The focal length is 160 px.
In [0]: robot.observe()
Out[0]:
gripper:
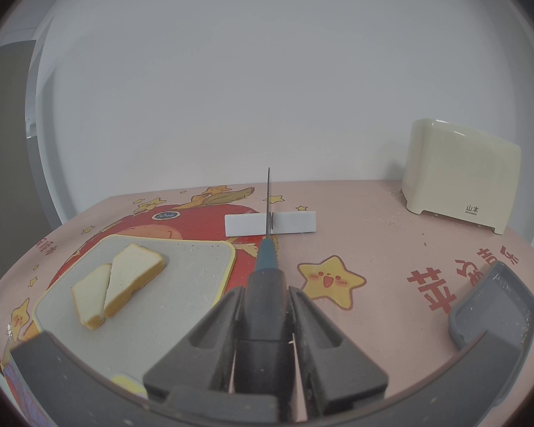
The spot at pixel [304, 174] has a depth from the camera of 0.403m.
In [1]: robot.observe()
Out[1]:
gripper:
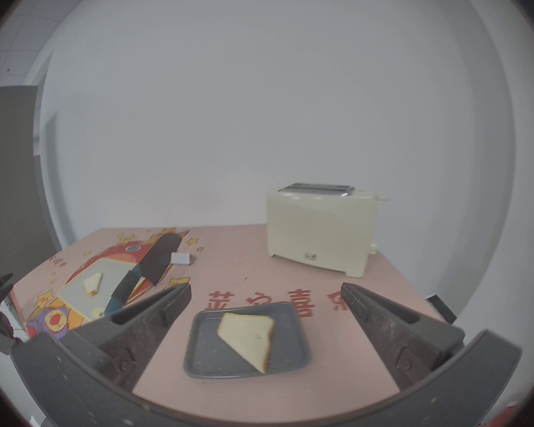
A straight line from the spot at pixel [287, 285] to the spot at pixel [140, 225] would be 0.654m long.
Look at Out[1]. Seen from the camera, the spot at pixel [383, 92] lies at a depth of 0.461m.
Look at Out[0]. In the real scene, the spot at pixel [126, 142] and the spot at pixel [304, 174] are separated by 0.571m, point to point.
